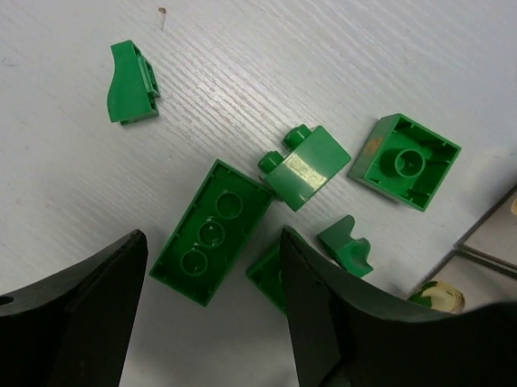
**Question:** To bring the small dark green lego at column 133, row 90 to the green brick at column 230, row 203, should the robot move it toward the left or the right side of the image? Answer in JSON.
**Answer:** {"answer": "right"}

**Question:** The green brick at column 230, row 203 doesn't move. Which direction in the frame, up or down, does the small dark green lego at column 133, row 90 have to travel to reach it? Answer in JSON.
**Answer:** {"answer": "down"}

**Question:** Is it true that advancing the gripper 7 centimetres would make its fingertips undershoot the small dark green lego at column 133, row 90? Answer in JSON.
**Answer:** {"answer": false}

